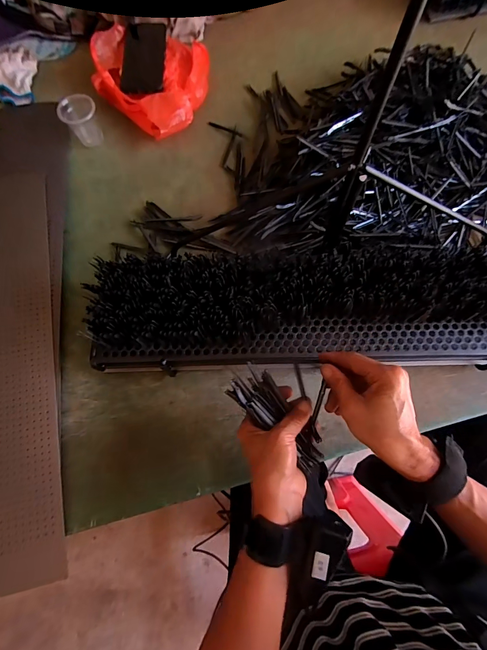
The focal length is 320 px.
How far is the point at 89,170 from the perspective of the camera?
0.585 metres

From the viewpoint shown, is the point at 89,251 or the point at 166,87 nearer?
the point at 89,251

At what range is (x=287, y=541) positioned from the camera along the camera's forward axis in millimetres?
288

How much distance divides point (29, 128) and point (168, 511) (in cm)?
97.1

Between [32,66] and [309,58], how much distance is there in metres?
0.573

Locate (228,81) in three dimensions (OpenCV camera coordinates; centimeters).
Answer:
(-3.0, -48.6, 64.5)

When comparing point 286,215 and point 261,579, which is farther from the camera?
point 286,215

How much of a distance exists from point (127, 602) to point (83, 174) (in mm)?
1047

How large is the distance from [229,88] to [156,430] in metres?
0.651

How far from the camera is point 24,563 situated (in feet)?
1.251

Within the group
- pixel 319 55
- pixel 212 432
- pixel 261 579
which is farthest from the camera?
pixel 319 55

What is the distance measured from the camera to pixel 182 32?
0.664 m

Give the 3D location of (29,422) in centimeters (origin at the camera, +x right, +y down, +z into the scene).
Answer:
(-28.6, 13.1, 43.3)

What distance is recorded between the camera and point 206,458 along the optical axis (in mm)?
429

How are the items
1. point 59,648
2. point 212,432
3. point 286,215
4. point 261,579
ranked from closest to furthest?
point 261,579
point 212,432
point 286,215
point 59,648

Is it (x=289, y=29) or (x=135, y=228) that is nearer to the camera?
(x=135, y=228)

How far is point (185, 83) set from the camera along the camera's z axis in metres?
0.593

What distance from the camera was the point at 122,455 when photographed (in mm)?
426

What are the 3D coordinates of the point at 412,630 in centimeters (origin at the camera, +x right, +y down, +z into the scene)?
(17.3, 31.3, 33.1)

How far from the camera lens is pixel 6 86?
2.057ft

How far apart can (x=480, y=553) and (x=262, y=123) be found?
68.3 cm

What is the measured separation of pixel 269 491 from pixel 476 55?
2.894ft

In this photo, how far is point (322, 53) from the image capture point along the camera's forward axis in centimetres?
66.5
